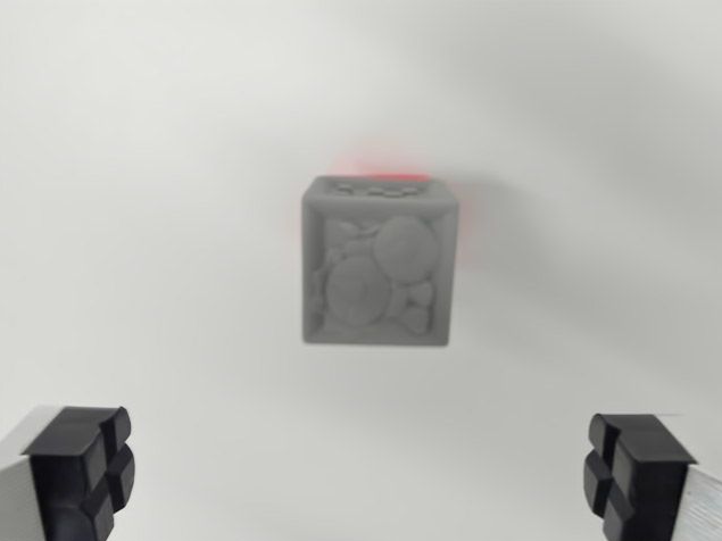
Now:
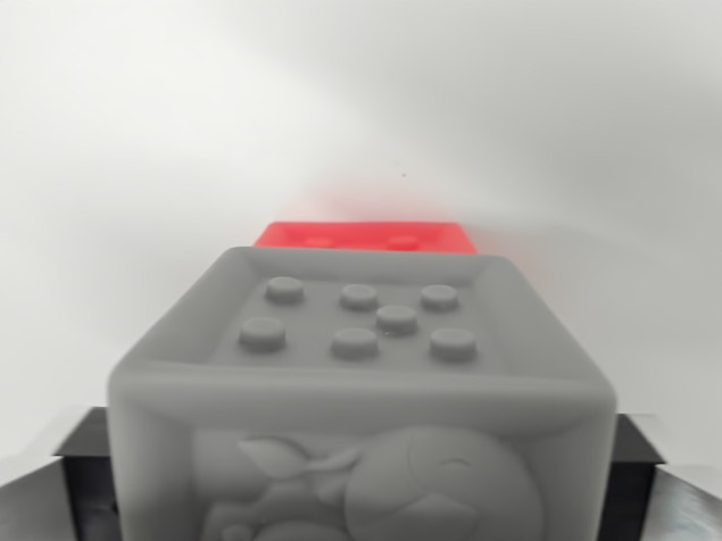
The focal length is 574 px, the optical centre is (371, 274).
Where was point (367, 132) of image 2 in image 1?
[378, 125]
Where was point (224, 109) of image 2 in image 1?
[301, 113]
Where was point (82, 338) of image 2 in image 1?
[216, 242]
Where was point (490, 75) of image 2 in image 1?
[444, 94]
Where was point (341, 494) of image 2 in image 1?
[372, 244]
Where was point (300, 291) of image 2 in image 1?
[351, 189]
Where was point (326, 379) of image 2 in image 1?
[368, 204]
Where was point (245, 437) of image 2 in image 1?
[341, 223]
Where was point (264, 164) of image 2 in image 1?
[321, 142]
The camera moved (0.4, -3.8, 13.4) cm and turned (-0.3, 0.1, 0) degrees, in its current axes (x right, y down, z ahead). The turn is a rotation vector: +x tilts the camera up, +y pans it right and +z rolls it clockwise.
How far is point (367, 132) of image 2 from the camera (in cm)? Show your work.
In image 1: (378, 125)
Lens distortion: small
With the camera's turn undone = (378, 125) rotated by (0.3, -0.1, 0) degrees = (377, 122)
Disparity in x = 377 - 367 = 10 px
Pixels from centre = 377 - 371 = 6 px
Depth = (focal length × move right - pixels from centre × move ahead) / disparity = (574 × 0.4 - 6 × 13.4) / 10 = (229.6 - 80.4) / 10 = 149.2 / 10 = 14.9 cm
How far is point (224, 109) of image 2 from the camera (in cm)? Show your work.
In image 1: (301, 113)
Lens distortion: small
With the camera's turn undone = (301, 113) rotated by (0.3, -0.1, 0) degrees = (300, 110)
Disparity in x = 300 - 224 = 76 px
Pixels from centre = 300 - 371 = -71 px
Depth = (focal length × move right - pixels from centre × move ahead) / disparity = (574 × 0.4 - (-71) × 13.4) / 76 = (229.6 - (-951.4)) / 76 = 1181 / 76 = 15.5 cm
